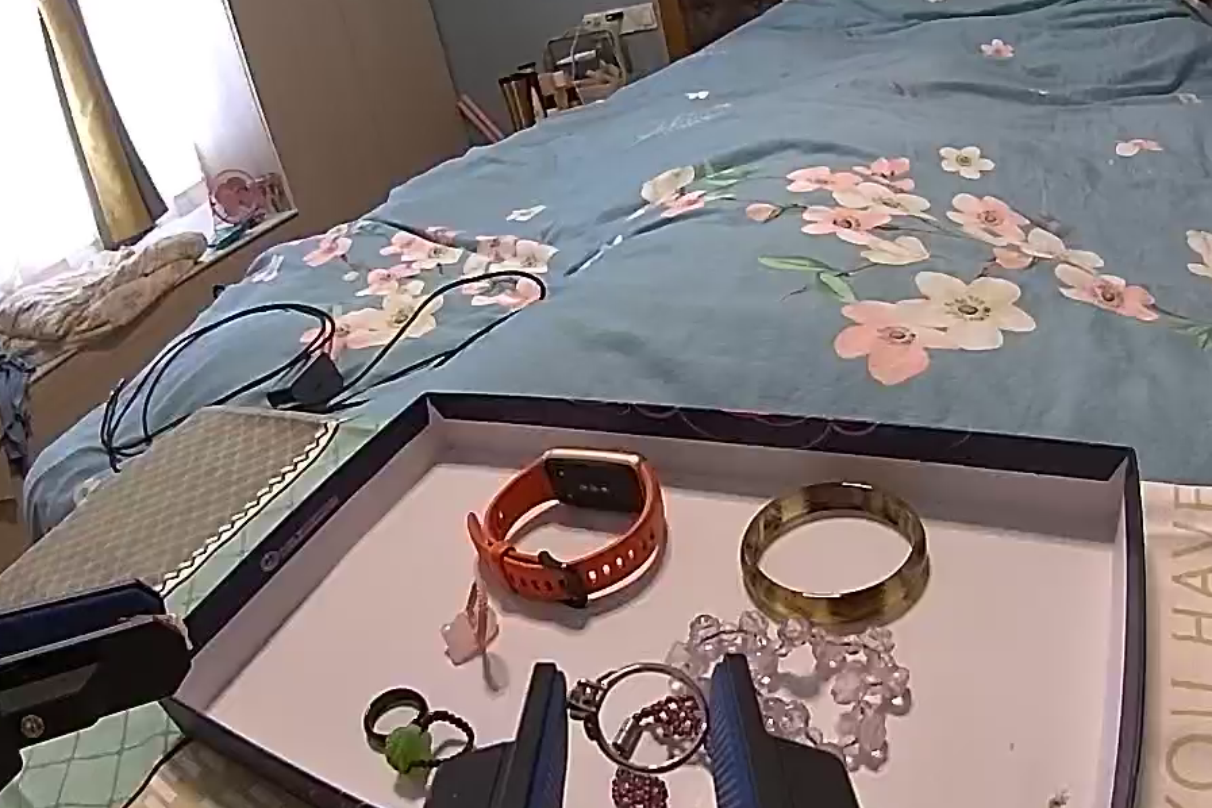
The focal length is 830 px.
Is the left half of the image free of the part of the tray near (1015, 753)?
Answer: Yes.
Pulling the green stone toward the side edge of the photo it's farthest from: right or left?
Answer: Right.
